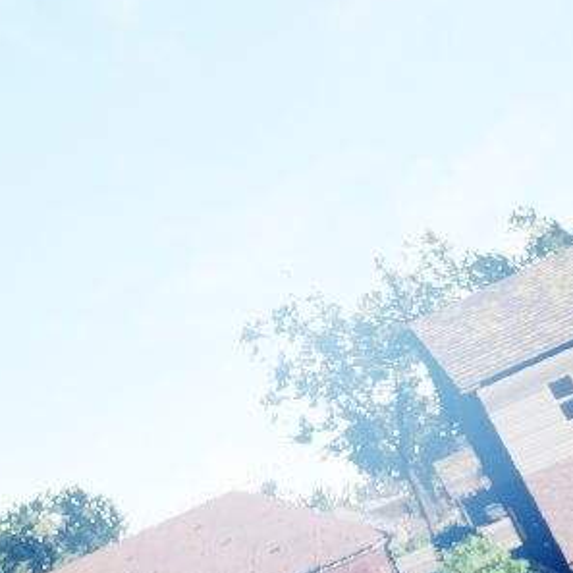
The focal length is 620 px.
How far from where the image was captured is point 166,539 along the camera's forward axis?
25.9 meters

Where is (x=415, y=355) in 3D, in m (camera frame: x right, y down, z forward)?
(7.74, 4.32, 36.71)

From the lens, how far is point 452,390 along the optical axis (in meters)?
27.5

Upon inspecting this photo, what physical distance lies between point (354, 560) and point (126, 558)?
11.1m

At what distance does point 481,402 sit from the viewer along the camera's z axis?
70.3ft

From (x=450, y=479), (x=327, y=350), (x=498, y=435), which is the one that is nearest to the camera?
(x=498, y=435)

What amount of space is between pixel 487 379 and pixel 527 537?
8942 mm

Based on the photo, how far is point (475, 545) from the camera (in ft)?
63.3

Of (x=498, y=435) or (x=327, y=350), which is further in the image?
(x=327, y=350)

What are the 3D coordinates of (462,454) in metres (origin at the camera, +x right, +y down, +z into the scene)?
(19.73, 19.09, 68.01)

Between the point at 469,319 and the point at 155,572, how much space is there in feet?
54.5

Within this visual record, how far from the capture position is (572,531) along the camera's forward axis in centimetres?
1939

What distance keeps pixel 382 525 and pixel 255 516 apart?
136 feet

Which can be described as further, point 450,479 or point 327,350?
point 450,479

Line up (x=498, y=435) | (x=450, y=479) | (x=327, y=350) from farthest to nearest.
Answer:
(x=450, y=479) → (x=327, y=350) → (x=498, y=435)

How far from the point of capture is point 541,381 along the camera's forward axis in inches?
834

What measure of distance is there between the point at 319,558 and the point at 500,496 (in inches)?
446

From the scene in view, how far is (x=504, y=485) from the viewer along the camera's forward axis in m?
25.0

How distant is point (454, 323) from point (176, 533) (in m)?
15.0

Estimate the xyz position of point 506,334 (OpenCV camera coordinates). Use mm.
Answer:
(8339, 1940, 23393)

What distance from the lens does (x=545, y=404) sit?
68.6 ft

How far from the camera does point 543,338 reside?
22.0m
